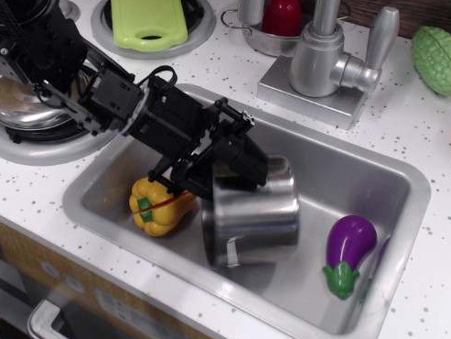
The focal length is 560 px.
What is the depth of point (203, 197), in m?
0.433
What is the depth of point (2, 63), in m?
0.323
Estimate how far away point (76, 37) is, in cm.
36.1
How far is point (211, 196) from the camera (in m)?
0.431
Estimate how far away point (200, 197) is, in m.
0.433
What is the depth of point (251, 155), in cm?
42.1
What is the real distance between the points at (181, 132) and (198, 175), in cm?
4.7
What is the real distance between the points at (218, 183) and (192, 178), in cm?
2.6
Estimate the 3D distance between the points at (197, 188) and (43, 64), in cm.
15.4
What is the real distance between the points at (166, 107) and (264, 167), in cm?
8.8
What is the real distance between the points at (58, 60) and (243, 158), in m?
0.146
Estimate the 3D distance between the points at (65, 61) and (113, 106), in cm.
4.7
